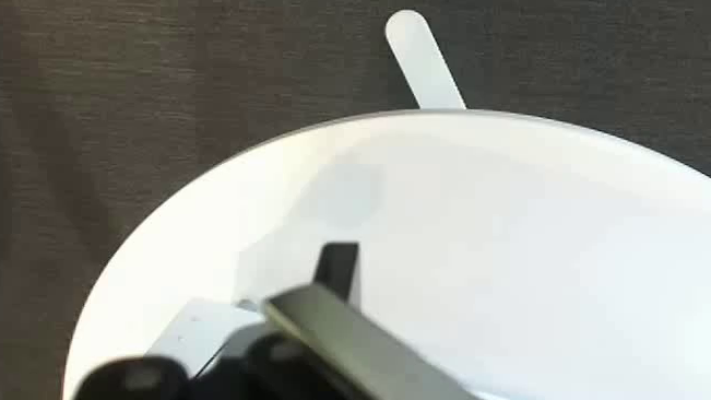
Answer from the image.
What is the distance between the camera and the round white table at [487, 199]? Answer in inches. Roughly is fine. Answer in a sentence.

The camera sees the round white table at [487, 199] at a depth of 29 inches.

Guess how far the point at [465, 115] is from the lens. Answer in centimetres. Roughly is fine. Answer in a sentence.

The point at [465, 115] is at a depth of 72 centimetres.

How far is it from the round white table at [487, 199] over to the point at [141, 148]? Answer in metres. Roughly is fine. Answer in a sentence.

A string stretched from the round white table at [487, 199] to the point at [141, 148] would measure 1.10 metres.

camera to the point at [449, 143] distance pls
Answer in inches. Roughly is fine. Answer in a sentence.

The depth of the point at [449, 143] is 29 inches.

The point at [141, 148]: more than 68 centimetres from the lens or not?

Yes.

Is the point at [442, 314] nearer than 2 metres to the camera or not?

Yes.

